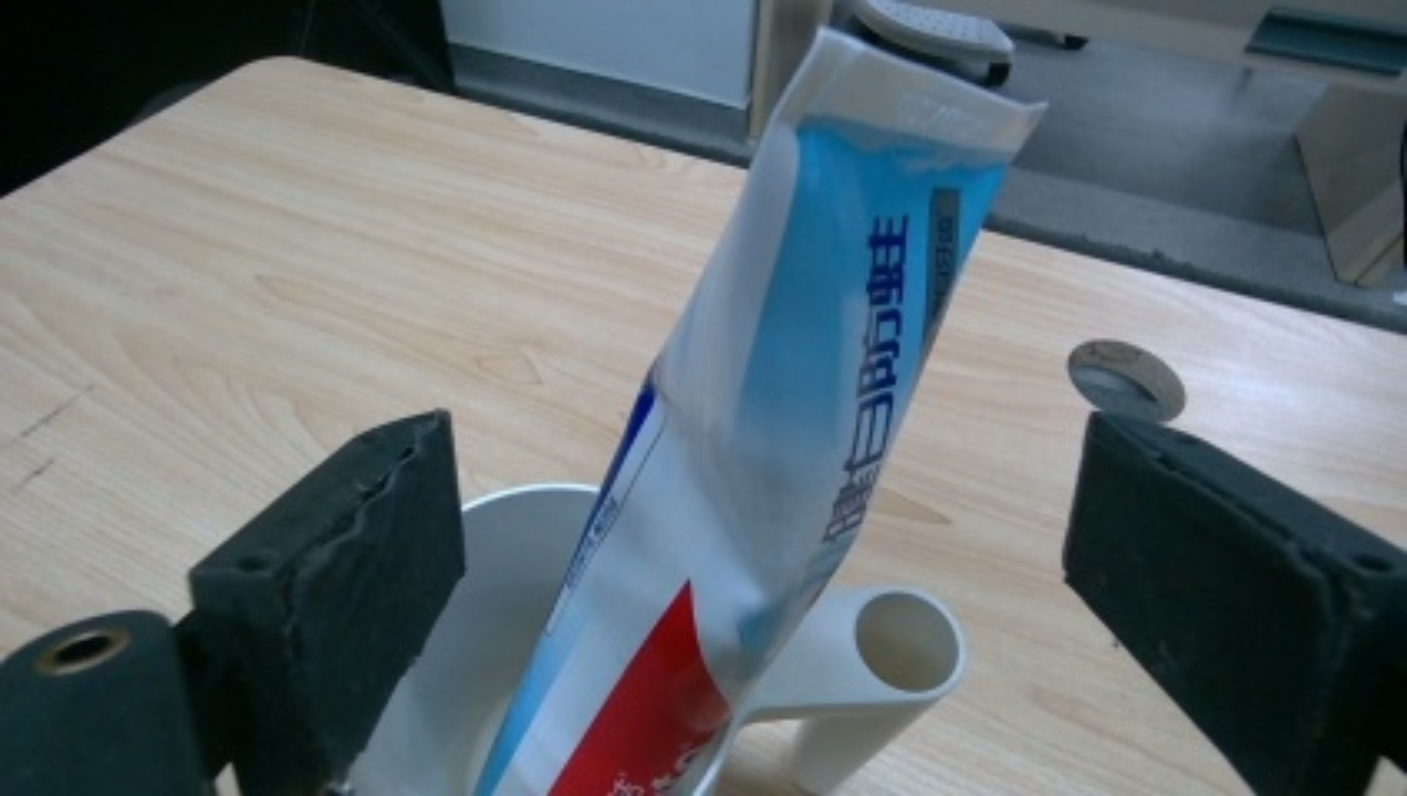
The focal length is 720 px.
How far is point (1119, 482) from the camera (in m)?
0.08
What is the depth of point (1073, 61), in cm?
187.4
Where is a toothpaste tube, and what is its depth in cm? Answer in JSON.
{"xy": [725, 522], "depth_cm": 9.8}
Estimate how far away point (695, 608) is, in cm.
10.5
